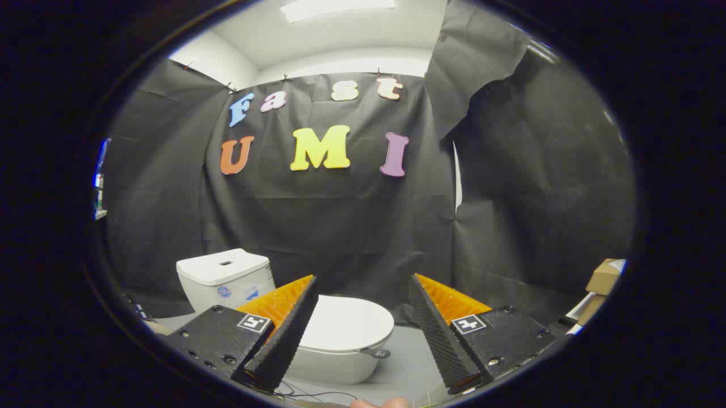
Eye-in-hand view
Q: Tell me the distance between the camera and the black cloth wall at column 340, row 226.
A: 1066 mm.
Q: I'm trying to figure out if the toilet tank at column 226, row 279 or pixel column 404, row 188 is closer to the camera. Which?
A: The toilet tank at column 226, row 279.
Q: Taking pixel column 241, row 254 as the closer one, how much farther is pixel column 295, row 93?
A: 461 mm.
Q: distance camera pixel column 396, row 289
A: 1039 mm.
